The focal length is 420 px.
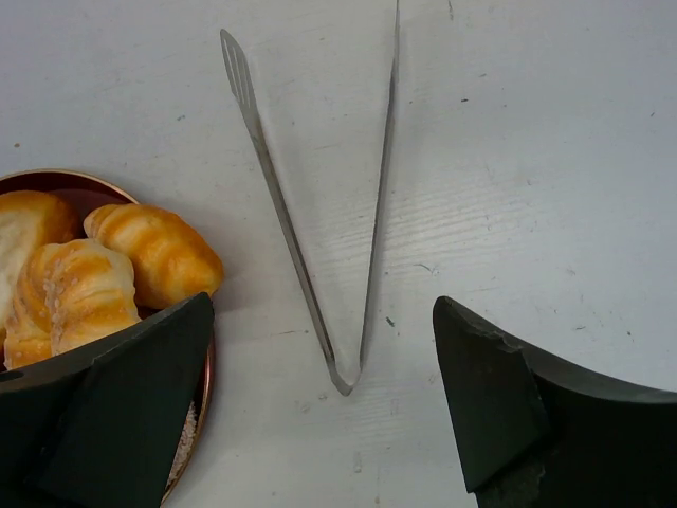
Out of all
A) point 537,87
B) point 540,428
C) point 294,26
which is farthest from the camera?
point 294,26

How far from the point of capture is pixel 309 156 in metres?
0.31

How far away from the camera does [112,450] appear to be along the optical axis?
0.09 m

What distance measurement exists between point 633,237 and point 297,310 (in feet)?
0.76

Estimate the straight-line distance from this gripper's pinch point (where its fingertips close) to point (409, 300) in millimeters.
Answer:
156

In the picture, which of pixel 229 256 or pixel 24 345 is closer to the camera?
pixel 24 345

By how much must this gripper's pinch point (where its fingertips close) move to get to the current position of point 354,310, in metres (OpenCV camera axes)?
(0.018, 0.020, 0.151)

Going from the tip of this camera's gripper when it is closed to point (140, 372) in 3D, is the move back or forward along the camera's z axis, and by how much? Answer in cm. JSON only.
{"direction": "back", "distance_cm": 5.1}

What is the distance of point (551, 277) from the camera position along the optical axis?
0.28 meters

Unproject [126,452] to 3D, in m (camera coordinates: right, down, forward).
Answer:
(-0.048, 0.044, 0.093)

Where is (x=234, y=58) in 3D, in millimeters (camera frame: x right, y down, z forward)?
(-84, -162, 331)

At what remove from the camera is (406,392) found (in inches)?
11.45

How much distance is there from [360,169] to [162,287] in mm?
158

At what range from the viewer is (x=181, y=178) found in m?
0.33

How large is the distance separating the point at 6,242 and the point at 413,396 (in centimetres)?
29.9

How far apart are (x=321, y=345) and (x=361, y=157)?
14.2cm

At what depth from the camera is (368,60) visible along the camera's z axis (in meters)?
0.31

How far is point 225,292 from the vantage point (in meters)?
0.32

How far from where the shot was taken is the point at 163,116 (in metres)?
0.34

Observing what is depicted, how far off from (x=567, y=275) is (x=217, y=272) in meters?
0.23

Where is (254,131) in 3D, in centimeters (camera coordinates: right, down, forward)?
(-6.6, -10.1, 32.4)

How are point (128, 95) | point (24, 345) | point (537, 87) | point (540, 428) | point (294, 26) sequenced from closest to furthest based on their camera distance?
point (540, 428) → point (24, 345) → point (537, 87) → point (294, 26) → point (128, 95)

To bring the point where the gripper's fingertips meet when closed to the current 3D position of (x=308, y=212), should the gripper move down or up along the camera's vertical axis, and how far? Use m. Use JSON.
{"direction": "up", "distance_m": 0.053}

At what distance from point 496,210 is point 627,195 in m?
0.08

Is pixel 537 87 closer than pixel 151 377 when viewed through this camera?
No

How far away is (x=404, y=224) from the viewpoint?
298mm

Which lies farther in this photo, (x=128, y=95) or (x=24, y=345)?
(x=128, y=95)
